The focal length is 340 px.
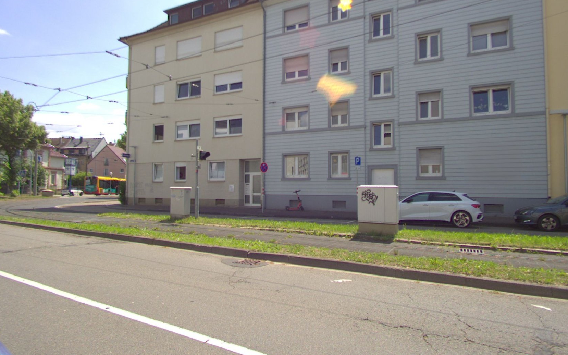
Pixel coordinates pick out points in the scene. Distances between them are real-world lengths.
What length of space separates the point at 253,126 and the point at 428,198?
12160 mm

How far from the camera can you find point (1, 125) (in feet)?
107

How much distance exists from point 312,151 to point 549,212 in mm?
11436

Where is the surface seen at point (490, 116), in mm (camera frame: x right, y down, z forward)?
(9995, -2896, 17290)

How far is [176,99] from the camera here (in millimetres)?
25135

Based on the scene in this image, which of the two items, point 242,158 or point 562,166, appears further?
point 242,158

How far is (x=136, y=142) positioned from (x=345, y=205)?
17503 millimetres

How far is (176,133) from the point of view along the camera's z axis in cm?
2522

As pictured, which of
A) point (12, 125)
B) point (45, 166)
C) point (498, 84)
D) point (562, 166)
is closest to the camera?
point (562, 166)

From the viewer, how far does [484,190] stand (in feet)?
56.9

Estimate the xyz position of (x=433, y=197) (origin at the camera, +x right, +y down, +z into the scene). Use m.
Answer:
(5.92, 0.78, 14.05)

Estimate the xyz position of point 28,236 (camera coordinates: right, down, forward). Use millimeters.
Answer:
(-6060, 1353, 7733)

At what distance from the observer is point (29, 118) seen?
34.2m

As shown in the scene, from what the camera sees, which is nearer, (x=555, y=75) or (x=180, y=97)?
(x=555, y=75)

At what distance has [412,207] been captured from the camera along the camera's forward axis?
14291 millimetres

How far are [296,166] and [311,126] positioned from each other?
2.56 metres

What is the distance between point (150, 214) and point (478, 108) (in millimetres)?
16214

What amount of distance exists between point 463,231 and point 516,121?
1069 centimetres

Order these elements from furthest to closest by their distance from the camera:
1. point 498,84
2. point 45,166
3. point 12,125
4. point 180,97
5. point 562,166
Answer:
1. point 45,166
2. point 12,125
3. point 180,97
4. point 498,84
5. point 562,166

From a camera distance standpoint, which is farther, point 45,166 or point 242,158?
point 45,166

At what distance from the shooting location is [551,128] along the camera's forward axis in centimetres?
1640

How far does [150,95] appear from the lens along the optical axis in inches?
1032

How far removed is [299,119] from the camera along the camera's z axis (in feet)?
70.1
